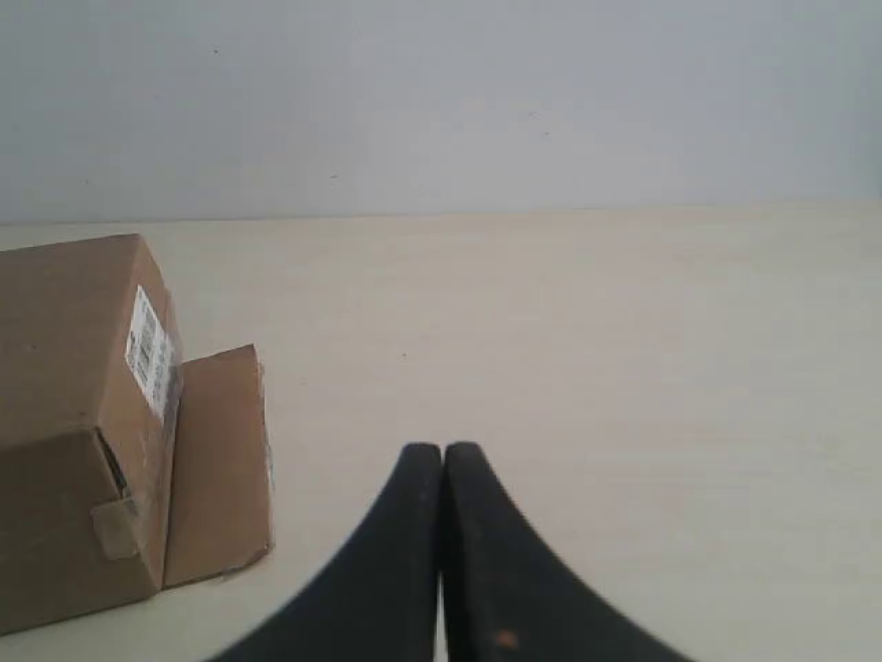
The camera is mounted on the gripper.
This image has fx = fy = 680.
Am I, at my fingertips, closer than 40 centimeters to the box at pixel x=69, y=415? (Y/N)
Y
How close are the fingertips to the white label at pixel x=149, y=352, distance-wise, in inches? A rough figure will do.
11 inches
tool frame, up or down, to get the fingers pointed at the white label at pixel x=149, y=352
down
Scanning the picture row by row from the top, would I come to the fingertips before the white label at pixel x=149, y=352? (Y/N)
N
